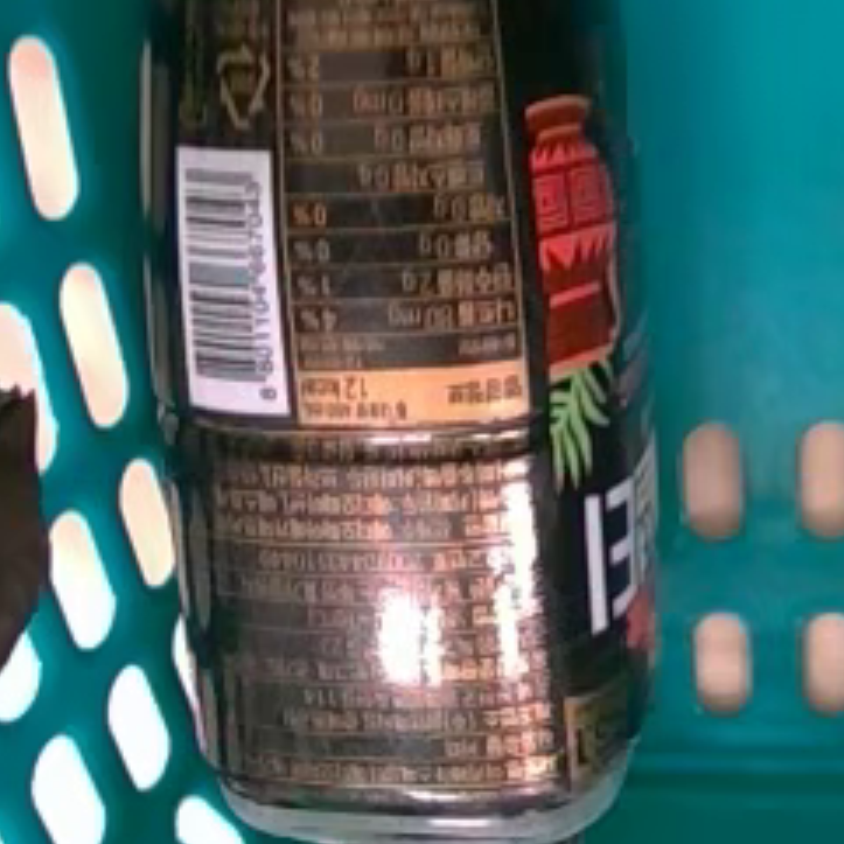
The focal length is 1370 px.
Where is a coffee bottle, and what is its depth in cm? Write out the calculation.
Position in the image: (400, 590)
Edge pixels: (170, 475), (648, 443)
Span in pixels = √((648 - 170)² + (475 - 443)²) = 479 px
Physical span ≈ 6.3 cm
Distance from the camera = focal length × physical span / span in pixels = 1370 × 6.3 / 479 = 18.0 cm
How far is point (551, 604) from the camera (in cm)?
17.8
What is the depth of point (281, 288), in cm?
16.5
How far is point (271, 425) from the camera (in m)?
0.170
